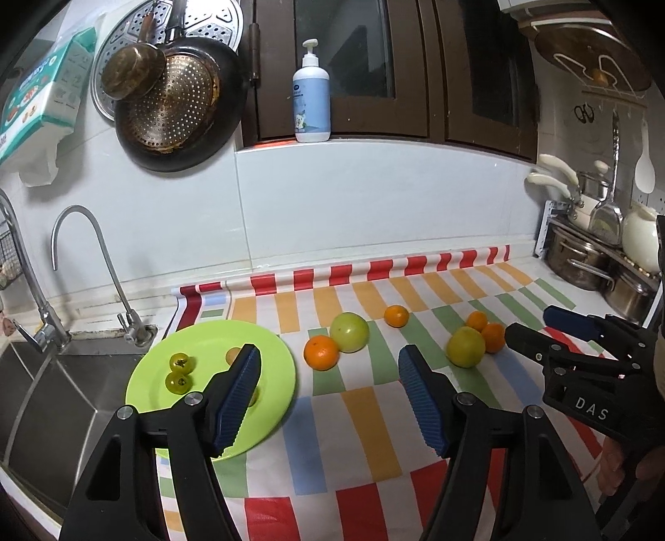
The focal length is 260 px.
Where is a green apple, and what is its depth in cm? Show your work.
Position in the image: (349, 331)
Edge pixels: (337, 315), (362, 347)
Span in pixels = sqrt((362 - 337)^2 + (347 - 315)^2) = 41 px
Physical span: about 5.0 cm
Depth = focal length * physical span / span in pixels = 260 * 5.0 / 41 = 31.7 cm
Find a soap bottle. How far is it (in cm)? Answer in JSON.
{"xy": [310, 79], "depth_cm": 30.4}
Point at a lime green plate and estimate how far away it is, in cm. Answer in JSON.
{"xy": [208, 341], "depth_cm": 32.6}
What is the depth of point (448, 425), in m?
0.064
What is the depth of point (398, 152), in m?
0.385
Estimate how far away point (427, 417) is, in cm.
7.5
